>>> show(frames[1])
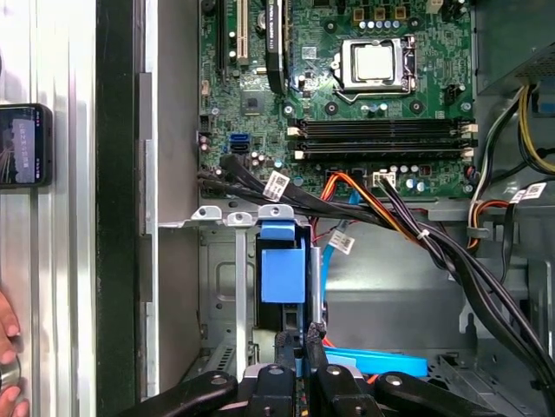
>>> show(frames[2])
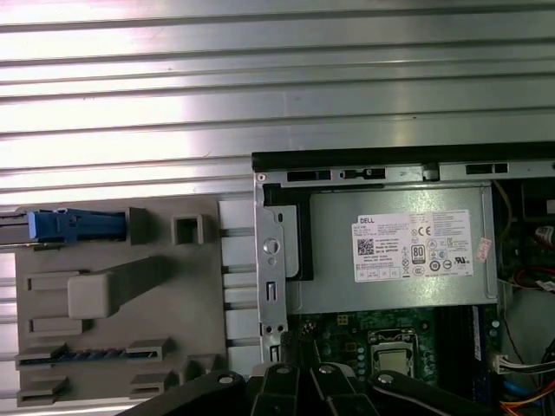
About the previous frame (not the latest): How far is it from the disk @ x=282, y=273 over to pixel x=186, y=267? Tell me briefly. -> Straight-line distance, the disk @ x=282, y=273 to pixel x=186, y=267: 14.2 centimeters.
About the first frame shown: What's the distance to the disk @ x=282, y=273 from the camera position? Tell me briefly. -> The distance from the camera to the disk @ x=282, y=273 is 16.6 centimeters.
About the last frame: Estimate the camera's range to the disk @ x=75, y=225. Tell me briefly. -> Along the camera's viewing axis, the disk @ x=75, y=225 is 24.6 centimeters out.
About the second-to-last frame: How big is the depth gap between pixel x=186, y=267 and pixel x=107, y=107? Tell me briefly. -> The front-to-back separation from pixel x=107, y=107 back to pixel x=186, y=267 is 12.9 centimeters.
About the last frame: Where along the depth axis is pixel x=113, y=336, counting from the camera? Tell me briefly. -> The z-distance from the camera to pixel x=113, y=336 is 36.1 centimeters.
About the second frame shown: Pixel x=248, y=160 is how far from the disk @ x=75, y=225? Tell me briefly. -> The vector from the disk @ x=75, y=225 to pixel x=248, y=160 has a length of 18.5 centimeters.
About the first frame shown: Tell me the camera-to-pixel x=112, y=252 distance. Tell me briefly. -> Pixel x=112, y=252 sits 15.4 centimeters from the camera.
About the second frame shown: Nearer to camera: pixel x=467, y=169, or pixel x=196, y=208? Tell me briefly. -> Between pixel x=467, y=169 and pixel x=196, y=208, the lens is nearest to pixel x=467, y=169.
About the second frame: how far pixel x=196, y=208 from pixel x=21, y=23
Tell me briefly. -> As the crow flies, pixel x=196, y=208 to pixel x=21, y=23 is 28.4 centimeters.
